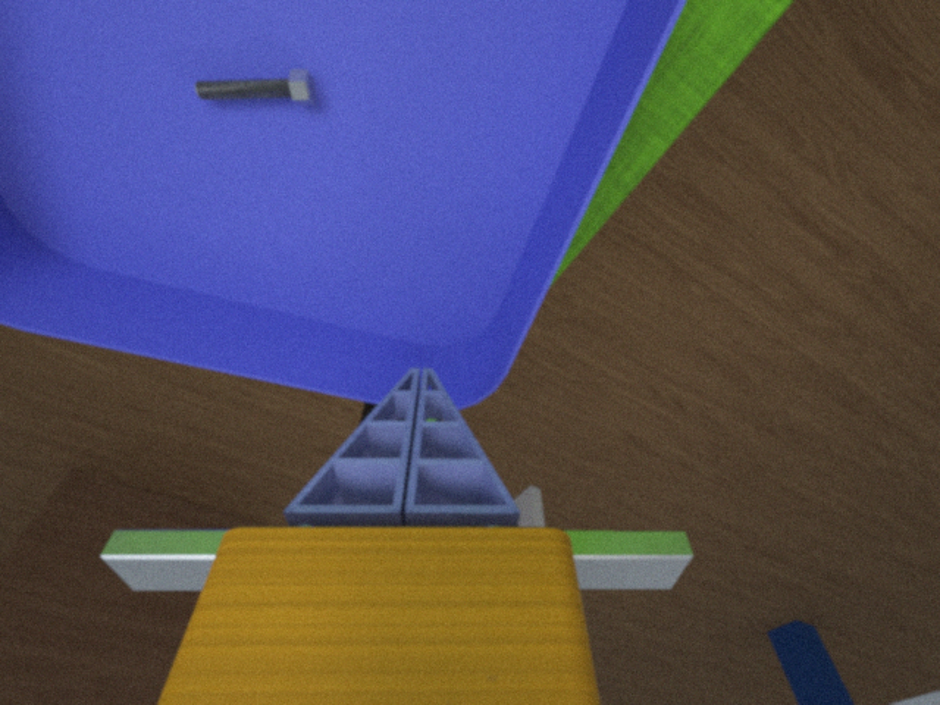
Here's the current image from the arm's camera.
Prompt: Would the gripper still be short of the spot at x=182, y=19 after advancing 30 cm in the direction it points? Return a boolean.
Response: false

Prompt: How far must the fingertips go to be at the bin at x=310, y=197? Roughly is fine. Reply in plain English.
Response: Estimated at 16 cm.

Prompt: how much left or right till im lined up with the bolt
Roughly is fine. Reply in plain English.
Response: For the bolt: 8 cm left.

